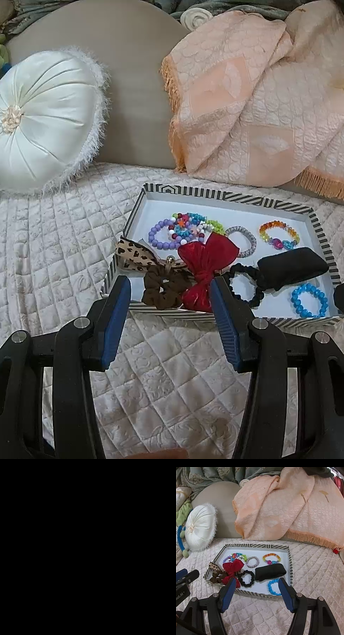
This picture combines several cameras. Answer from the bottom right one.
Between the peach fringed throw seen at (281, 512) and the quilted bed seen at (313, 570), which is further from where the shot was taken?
peach fringed throw
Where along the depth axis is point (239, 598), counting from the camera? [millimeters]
218
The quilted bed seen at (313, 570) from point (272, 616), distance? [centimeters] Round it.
24
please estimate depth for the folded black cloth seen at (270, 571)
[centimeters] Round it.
26
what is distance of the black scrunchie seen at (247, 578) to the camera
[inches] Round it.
11
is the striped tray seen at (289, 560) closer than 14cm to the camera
no
